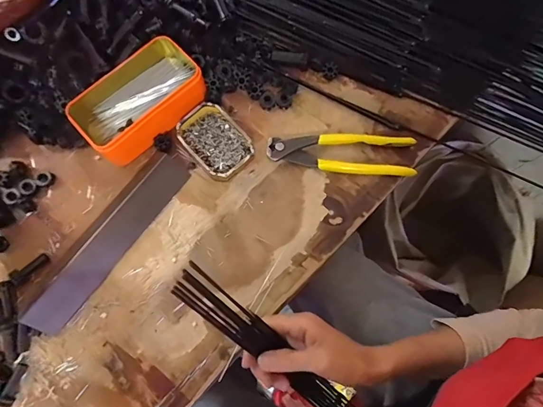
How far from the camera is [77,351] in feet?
1.19

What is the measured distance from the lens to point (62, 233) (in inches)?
15.46

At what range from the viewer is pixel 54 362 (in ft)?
1.19

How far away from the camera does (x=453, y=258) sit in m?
1.09

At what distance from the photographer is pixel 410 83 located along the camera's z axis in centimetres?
41.8

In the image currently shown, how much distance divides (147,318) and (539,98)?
1.628 feet

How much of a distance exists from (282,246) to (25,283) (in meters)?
0.28

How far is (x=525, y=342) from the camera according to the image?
0.30m

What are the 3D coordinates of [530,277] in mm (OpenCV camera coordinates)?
(640, 183, 874)

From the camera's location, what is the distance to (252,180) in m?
0.41

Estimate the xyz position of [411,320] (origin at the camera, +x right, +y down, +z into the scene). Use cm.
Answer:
(17.7, 14.8, 44.7)

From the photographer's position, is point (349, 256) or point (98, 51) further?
point (349, 256)

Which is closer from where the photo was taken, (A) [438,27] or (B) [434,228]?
(A) [438,27]

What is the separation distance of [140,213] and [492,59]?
1.397 feet

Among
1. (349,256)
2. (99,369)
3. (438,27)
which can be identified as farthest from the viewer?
(349,256)

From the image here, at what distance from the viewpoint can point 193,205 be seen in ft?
1.31

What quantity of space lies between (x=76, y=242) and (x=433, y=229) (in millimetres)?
956

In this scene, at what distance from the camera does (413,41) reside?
401 millimetres

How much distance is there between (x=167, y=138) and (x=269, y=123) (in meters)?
0.12

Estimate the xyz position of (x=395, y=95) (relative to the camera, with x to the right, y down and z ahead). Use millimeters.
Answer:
(148, -129, 424)

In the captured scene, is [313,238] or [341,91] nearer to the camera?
[313,238]

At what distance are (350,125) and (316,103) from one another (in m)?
0.05

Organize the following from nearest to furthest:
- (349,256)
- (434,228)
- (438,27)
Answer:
(438,27)
(349,256)
(434,228)
